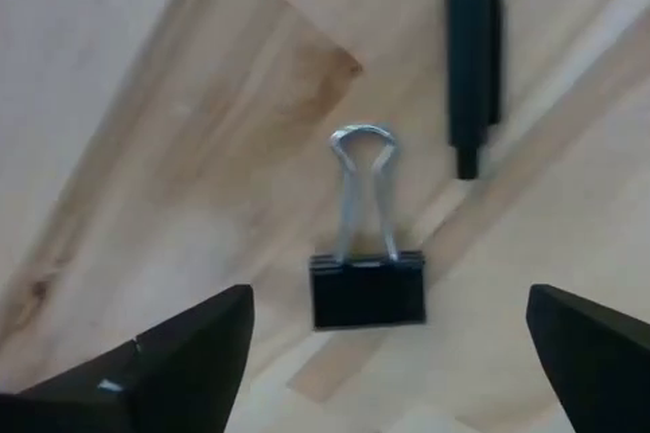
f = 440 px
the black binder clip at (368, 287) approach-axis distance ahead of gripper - 1 in
